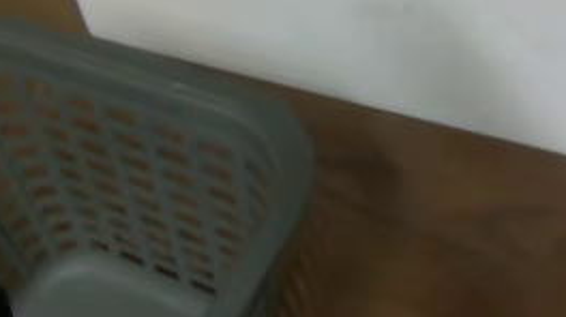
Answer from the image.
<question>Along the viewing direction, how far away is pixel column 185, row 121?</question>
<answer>about 0.437 m</answer>
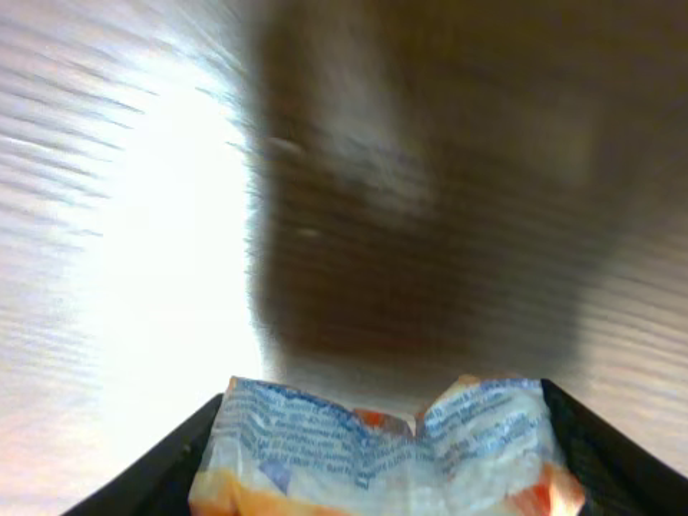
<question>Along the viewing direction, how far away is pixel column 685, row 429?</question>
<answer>about 0.127 m</answer>
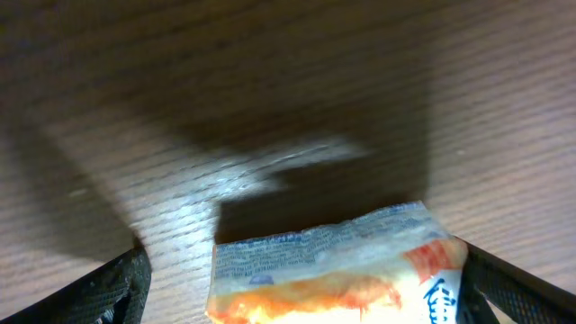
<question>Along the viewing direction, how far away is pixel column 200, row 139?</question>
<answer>about 0.081 m</answer>
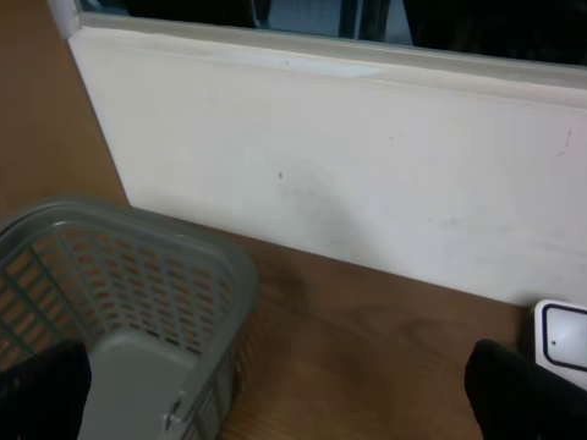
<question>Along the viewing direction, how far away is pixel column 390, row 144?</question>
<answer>about 0.557 m</answer>
